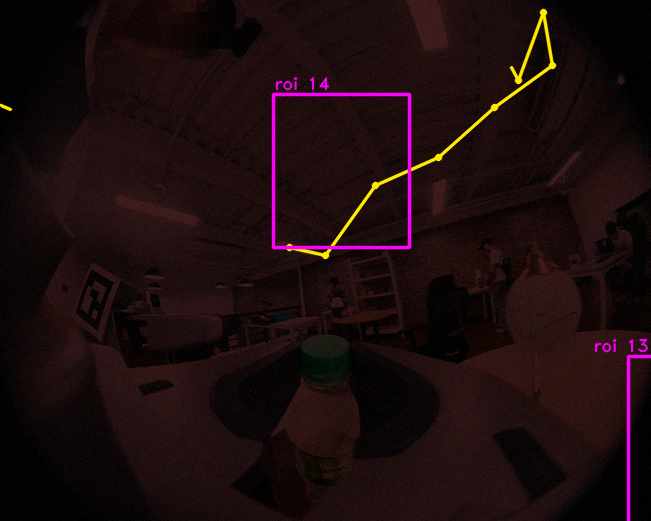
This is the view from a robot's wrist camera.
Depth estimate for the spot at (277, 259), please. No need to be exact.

Measured from the camera, the spot at (277, 259) is 5.6 metres away.

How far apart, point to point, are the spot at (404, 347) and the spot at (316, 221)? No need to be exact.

distance from the spot at (404, 347) to the spot at (316, 221) is roughly 3.1 metres

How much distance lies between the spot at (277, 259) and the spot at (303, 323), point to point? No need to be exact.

Measured in 3D, the distance from the spot at (277, 259) to the spot at (303, 323) is 3.5 metres.

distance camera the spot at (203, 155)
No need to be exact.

From the look of it, the spot at (203, 155) is 1.3 metres from the camera.

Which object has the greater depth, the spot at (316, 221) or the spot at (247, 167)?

Of the spot at (316, 221) and the spot at (247, 167), the one farther from the camera is the spot at (316, 221).

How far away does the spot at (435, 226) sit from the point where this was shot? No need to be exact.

From where the picture was taken, the spot at (435, 226) is about 3.3 metres away.

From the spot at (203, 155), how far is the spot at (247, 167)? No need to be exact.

The Euclidean distance from the spot at (203, 155) to the spot at (247, 167) measures 0.6 metres.

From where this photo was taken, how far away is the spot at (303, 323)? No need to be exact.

The spot at (303, 323) appears at a camera distance of 2.7 metres.

